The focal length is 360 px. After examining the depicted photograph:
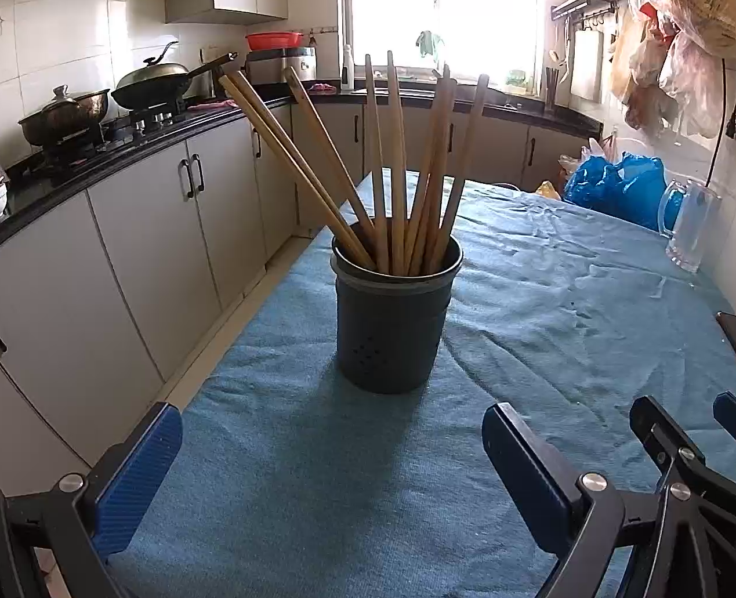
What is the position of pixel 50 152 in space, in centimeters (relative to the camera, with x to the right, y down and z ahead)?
(-88.9, -43.0, 64.4)

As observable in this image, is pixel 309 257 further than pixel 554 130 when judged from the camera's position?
No

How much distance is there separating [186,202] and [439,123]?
988 mm

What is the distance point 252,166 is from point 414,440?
1348 mm

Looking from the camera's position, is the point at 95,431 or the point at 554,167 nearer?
the point at 95,431

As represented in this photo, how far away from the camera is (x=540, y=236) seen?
1.572 ft

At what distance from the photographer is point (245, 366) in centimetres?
25.9

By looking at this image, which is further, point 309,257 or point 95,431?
point 95,431

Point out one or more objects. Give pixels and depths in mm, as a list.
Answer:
- blue tablecloth (540,274): 396 mm
- dark grey utensil holder (392,321): 210 mm

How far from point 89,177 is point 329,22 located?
68.91 inches

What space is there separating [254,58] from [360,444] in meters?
1.76

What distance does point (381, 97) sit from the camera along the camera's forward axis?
1.40 meters

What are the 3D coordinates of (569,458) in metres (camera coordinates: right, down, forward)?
(0.146, 0.111, 0.206)

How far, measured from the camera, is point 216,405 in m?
0.23

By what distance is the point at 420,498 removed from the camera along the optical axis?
18.6cm

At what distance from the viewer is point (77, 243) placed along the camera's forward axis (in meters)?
0.61

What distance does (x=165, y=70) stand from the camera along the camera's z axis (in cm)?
89.9

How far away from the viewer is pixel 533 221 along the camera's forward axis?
1.700ft
